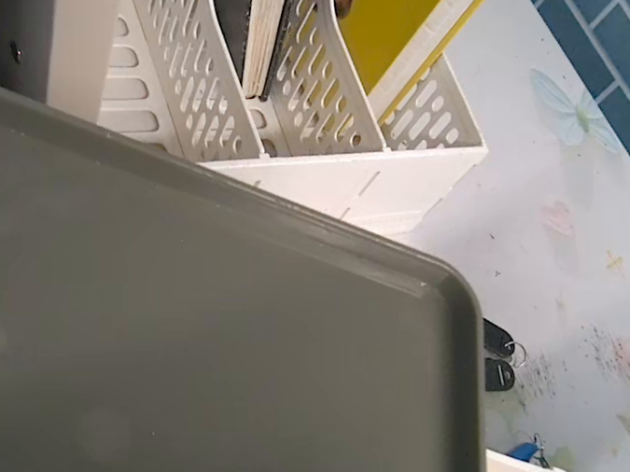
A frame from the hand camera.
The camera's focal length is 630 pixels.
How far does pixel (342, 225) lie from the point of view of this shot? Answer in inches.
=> Approximately 6in.
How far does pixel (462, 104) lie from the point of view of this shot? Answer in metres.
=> Approximately 0.43m.
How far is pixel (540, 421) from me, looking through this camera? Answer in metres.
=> Approximately 0.45m.
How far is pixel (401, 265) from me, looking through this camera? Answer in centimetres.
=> Approximately 16cm.
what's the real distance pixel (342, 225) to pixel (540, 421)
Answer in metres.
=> Approximately 0.36m.
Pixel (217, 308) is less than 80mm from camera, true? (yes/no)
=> No.
